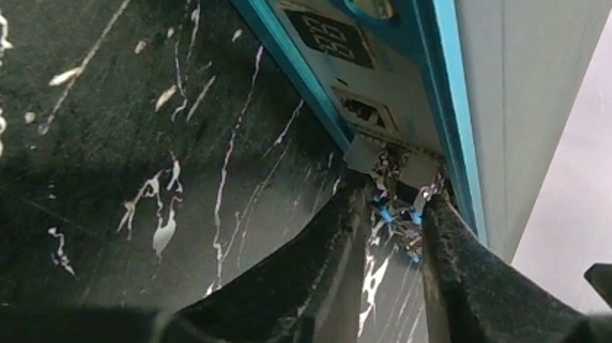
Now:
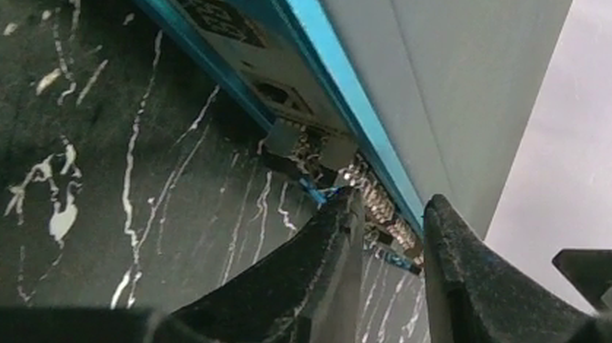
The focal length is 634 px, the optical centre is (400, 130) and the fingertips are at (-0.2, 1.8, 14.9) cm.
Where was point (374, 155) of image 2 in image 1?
[462, 175]
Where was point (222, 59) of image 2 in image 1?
[315, 75]
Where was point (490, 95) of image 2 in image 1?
[545, 112]
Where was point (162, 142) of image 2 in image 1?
[252, 156]
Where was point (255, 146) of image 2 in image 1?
[327, 159]
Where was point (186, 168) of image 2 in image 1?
[268, 182]
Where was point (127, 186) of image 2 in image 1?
[219, 200]
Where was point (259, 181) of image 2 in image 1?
[325, 194]
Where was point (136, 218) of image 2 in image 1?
[223, 231]
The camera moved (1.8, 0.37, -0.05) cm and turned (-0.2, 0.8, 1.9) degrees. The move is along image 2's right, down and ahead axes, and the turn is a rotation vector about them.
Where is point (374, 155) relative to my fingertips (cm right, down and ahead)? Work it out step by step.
Same point in image 1: (462, 175)
Lens distortion: small
With the camera's turn undone = (462, 175) rotated by (0.2, -0.8, -1.9) degrees = (454, 171)
Parallax in x = 454 − 374 = 80 px
Pixels from centre = 454 − 400 = 54 px
Depth = (focal length × move right − pixels from centre × move ahead) / parallax = (634 × 1.8 − 54 × (-0.05)) / 80 = (1141.2 − (-2.7)) / 80 = 1143.9 / 80 = 14.3 cm
Right of the camera = (x − centre x) × depth / focal length = (374 − 400) × 14.3 / 634 = -0.6 cm
Down from the camera = (y − centre y) × depth / focal length = (155 − 130) × 14.3 / 634 = 0.6 cm
Offset = (right, down, depth) − fingertips = (-0.6, 0.6, 14.3) − (-0.2, 1.8, 14.9) = (-0.4, -1.2, -0.6) cm
Is that point where the fingertips would close? maybe
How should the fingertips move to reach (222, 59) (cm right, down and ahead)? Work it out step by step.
Same point in image 1: (315, 75)
Lens distortion: small
With the camera's turn undone = (315, 75) rotated by (0.2, -0.8, -1.9) degrees = (304, 76)
Parallax in x = 304 − 222 = 82 px
Pixels from centre = 304 − 400 = -96 px
Depth = (focal length × move right − pixels from centre × move ahead) / parallax = (634 × 1.8 − (-96) × (-0.05)) / 82 = (1141.2 − 4.8) / 82 = 1136.4 / 82 = 13.9 cm
Right of the camera = (x − centre x) × depth / focal length = (222 − 400) × 13.9 / 634 = -3.9 cm
Down from the camera = (y − centre y) × depth / focal length = (59 − 130) × 13.9 / 634 = -1.6 cm
Offset = (right, down, depth) − fingertips = (-3.9, -1.6, 13.9) − (-0.2, 1.8, 14.9) = (-3.7, -3.4, -1.0) cm
Is that point where the fingertips would close? no
